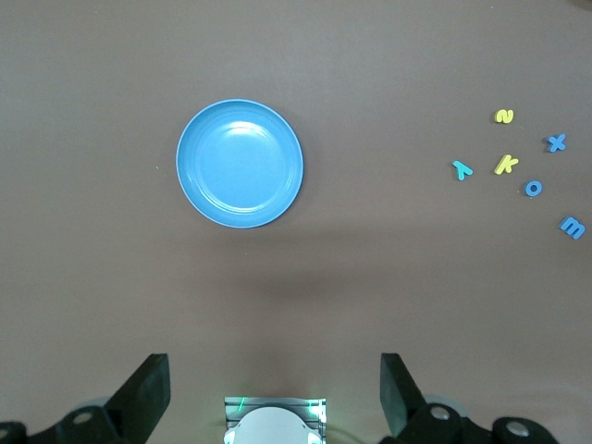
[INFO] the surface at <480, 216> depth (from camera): 58.5 centimetres
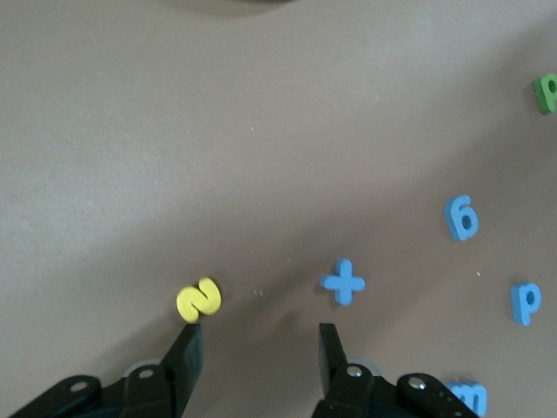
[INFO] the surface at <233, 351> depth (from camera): 20.5 centimetres
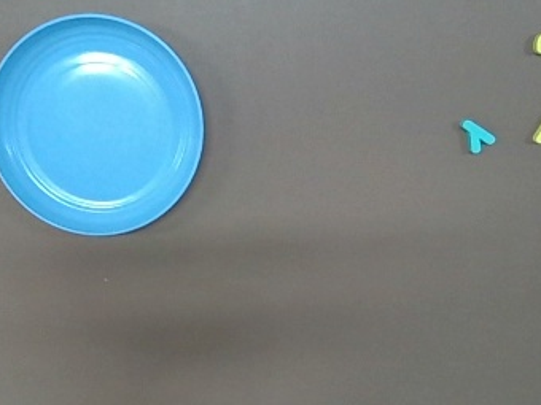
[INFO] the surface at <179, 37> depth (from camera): 55.6 centimetres
